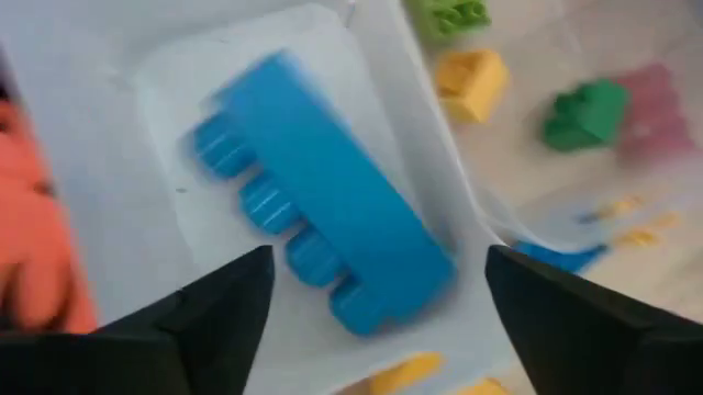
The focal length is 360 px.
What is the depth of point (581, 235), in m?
0.215
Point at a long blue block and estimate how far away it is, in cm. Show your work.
Position in the image: (365, 243)
Opposite edges: (283, 231), (372, 161)
Size in the image = √((372 - 283)² + (231 - 161)²) = 113 px
True size ≈ 5.2 cm
Depth = focal length · true size / size in the image = 360 · 5.2 / 113 = 16.6 cm
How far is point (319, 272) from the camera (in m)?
0.160
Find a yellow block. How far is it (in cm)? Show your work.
Position in the image: (472, 75)
Opposite edges: (471, 52), (471, 121)
Size in the image = 121 - 52 = 69 px
True size ≈ 3.5 cm
Depth = focal length · true size / size in the image = 360 · 3.5 / 69 = 18.3 cm
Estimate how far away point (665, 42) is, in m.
0.232
